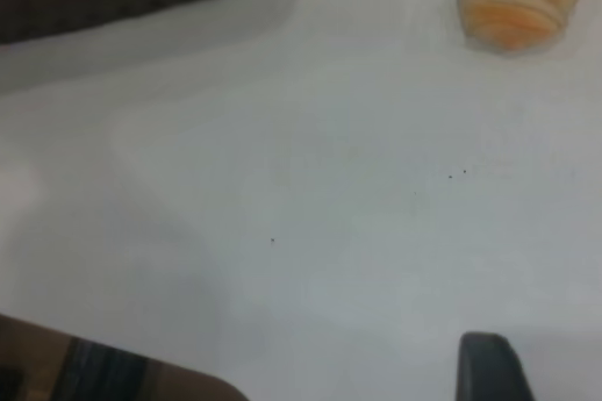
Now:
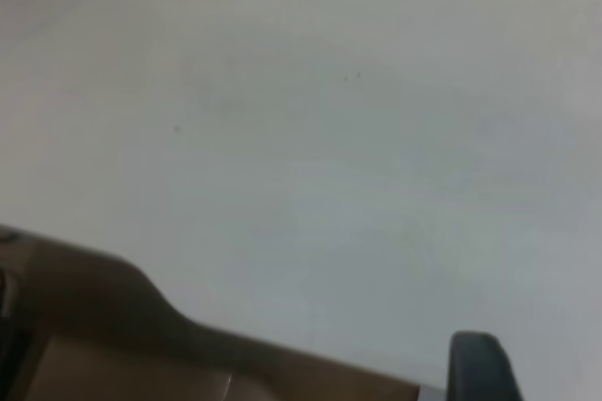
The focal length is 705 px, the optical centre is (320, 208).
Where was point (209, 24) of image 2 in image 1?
[297, 119]
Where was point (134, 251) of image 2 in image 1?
[232, 373]
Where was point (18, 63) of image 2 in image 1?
[108, 172]
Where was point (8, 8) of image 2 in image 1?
[95, 113]
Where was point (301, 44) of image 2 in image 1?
[396, 136]
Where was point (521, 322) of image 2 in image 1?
out of view
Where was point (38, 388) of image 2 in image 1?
[169, 378]
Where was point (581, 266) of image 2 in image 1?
out of view
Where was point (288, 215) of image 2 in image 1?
[389, 333]
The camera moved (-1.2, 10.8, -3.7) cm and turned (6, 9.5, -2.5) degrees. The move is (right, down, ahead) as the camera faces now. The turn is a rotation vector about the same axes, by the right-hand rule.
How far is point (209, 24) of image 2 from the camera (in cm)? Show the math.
Match in image 1: (297, 119)
Lens distortion: small
Without the rotation = (297, 119) rotated by (-6, -9.5, 2.5) degrees = (181, 189)
Shift in y = 189 − 24 = 165 px
Pixels from centre = 189 − 208 = -19 px
Depth = (focal length × move down − pixels from centre × move ahead) / shift = (705 × 10.8 − (-19) × (-3.7)) / 165 = (7614 − 70.3) / 165 = 7543.7 / 165 = 45.7 cm
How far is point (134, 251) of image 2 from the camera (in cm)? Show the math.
Match in image 1: (232, 373)
Lens distortion: small
Without the rotation = (232, 373) rotated by (-6, -9.5, 2.5) degrees = (95, 454)
Shift in y = 454 − 251 = 203 px
Pixels from centre = 454 − 208 = 246 px
Depth = (focal length × move down − pixels from centre × move ahead) / shift = (705 × 10.8 − 246 × (-3.7)) / 203 = (7614 − (-910.2)) / 203 = 8524.2 / 203 = 42.0 cm
